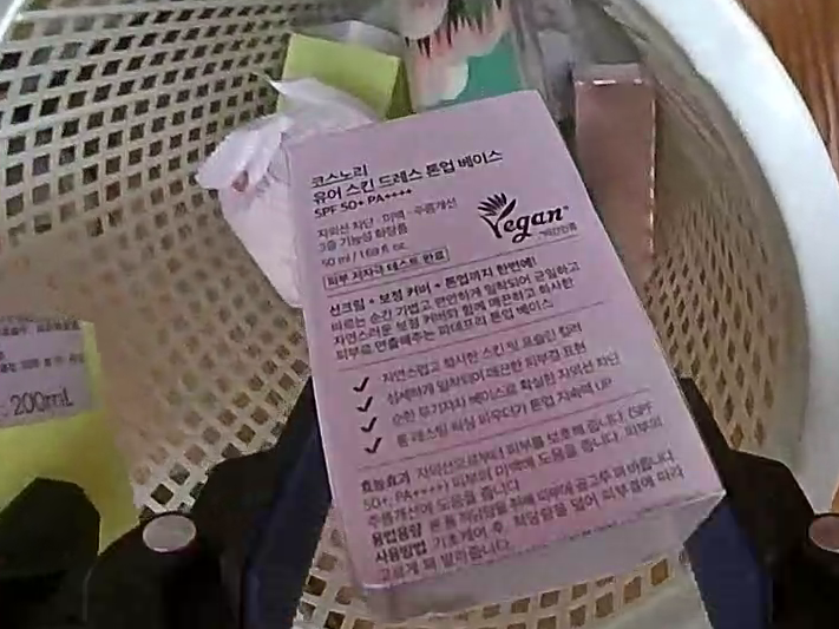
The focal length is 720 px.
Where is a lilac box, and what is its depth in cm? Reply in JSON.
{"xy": [482, 342], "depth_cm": 10.1}
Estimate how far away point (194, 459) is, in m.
0.243
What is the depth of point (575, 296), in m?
0.105
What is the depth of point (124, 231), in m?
0.244
